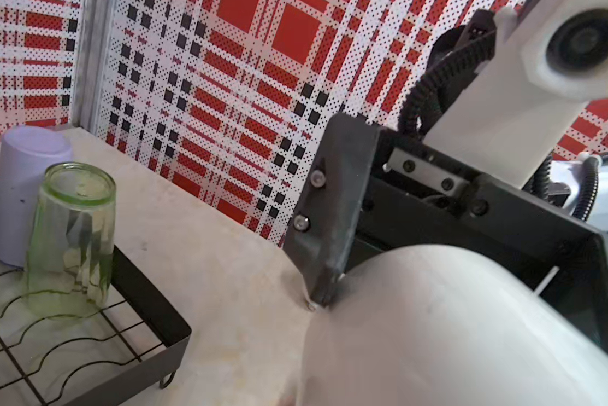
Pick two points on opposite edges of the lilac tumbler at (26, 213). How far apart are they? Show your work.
Actual span ≈ 14.7 cm
Edge pixels: (17, 266), (41, 127)
Span in pixels = √((41 − 17)² + (266 − 127)²) = 141 px
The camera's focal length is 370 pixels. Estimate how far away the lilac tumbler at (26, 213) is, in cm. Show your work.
Depth = focal length × actual span / span in pixels = 370 × 14.7 / 141 = 38.6 cm
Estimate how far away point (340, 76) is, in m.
0.647
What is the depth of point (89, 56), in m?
0.738
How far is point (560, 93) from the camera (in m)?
0.135
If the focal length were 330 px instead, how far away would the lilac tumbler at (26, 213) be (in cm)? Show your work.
Depth = focal length × actual span / span in pixels = 330 × 14.7 / 141 = 34.4 cm
